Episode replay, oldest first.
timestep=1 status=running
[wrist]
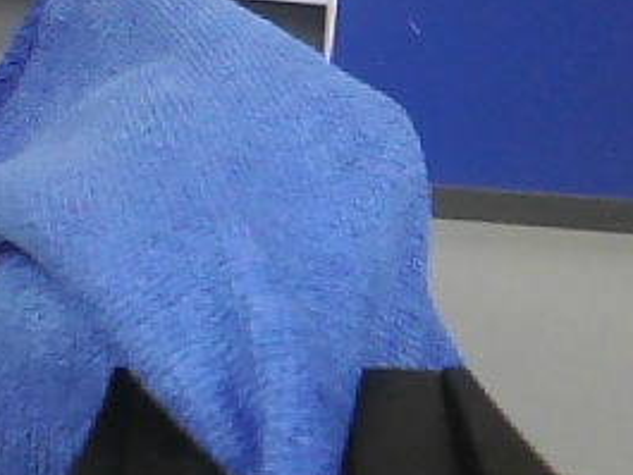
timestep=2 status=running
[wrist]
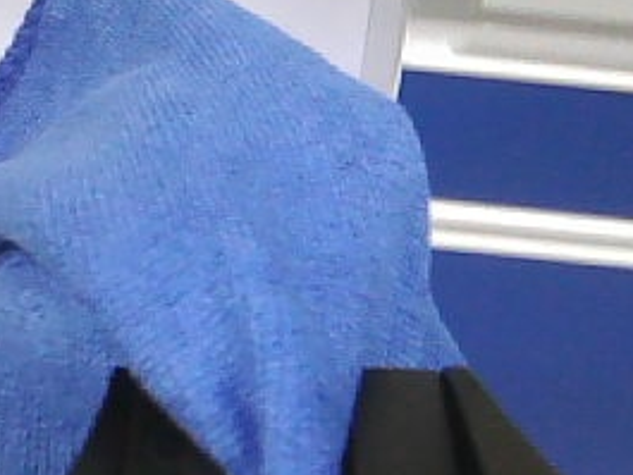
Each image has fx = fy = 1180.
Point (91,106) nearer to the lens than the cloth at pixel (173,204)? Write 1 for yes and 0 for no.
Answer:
0
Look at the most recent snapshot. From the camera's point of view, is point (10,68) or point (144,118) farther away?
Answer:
Point (10,68)
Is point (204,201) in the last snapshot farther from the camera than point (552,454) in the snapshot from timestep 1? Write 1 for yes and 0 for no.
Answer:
0
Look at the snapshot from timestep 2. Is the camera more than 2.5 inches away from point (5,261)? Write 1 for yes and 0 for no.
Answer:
1
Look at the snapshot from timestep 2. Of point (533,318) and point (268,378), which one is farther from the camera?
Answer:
Point (533,318)
